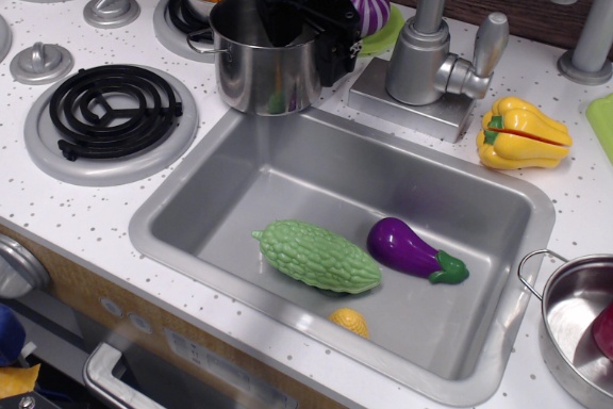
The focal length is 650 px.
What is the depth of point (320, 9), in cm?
41.4
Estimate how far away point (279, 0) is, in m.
0.455
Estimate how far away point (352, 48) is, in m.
0.416
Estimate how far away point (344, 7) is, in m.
0.412
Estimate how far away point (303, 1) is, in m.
0.415
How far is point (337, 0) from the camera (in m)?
0.416
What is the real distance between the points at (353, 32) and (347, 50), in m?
0.015
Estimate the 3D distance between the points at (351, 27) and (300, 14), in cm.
5.3
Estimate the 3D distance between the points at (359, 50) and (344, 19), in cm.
2.6
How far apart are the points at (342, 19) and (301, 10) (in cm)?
4.5
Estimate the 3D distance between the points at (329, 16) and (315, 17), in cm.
2.8
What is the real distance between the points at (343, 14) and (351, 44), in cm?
2.0
